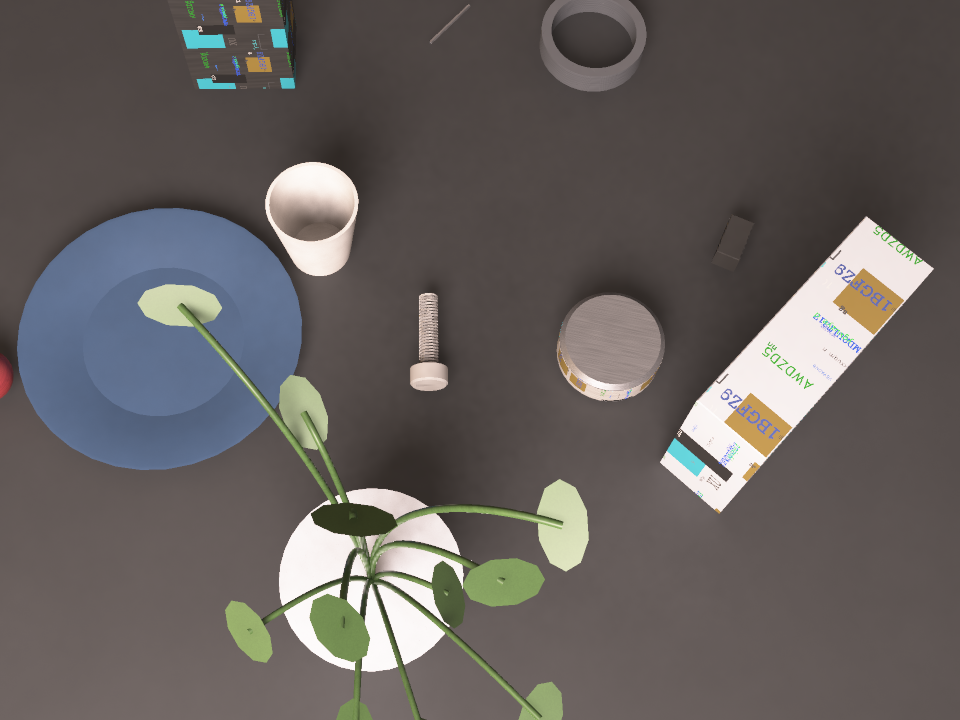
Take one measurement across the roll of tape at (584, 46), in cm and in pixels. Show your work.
Actual size: about 9.2 cm
Edge pixels: (540, 46), (644, 46)
Size in pixels = 644 - 540 = 104 px
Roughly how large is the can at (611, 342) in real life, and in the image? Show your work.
Actual size: about 8.9 cm
Edge pixels: (585, 395), (634, 298)
Size in pixels = sqrt((634 - 585)^2 + (395 - 298)^2) = 109 px
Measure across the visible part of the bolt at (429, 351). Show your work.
Actual size: about 8.1 cm
Edge pixels: (429, 293), (429, 390)
Size in pixels = 390 - 293 = 97 px
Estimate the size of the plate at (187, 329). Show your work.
Actual size: about 22.6 cm
Edge pixels: (23, 384), (295, 293)
Size in pixels = sqrt((295 - 23)^2 + (384 - 293)^2) = 287 px
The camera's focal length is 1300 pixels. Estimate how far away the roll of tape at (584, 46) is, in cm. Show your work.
Depth = focal length * actual size / size in pixels = 1300 * 9.2 / 104 = 115.0 cm
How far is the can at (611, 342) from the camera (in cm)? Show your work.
Depth = focal length * actual size / size in pixels = 1300 * 8.9 / 109 = 106.1 cm
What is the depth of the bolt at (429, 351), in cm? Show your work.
Depth = focal length * actual size / size in pixels = 1300 * 8.1 / 97 = 108.6 cm
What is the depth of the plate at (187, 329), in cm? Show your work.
Depth = focal length * actual size / size in pixels = 1300 * 22.6 / 287 = 102.4 cm
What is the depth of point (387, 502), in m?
0.91
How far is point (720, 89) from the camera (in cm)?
116.7
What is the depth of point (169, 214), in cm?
108.5
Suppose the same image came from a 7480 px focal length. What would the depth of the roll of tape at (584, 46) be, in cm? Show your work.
Depth = focal length * actual size / size in pixels = 7480 * 9.2 / 104 = 661.7 cm
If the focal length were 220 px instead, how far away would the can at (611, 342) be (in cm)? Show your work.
Depth = focal length * actual size / size in pixels = 220 * 8.9 / 109 = 18.0 cm
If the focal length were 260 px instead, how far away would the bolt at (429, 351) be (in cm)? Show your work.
Depth = focal length * actual size / size in pixels = 260 * 8.1 / 97 = 21.7 cm
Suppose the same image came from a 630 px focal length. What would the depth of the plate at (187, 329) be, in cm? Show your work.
Depth = focal length * actual size / size in pixels = 630 * 22.6 / 287 = 49.6 cm
